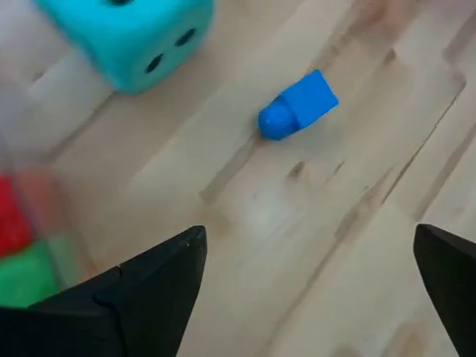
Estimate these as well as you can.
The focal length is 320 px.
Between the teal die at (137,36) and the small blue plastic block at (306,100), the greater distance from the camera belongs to the small blue plastic block.
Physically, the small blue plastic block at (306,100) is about 6.3 cm in length.
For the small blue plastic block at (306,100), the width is 3.1 cm.
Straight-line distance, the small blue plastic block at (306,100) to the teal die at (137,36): 12.2 cm.
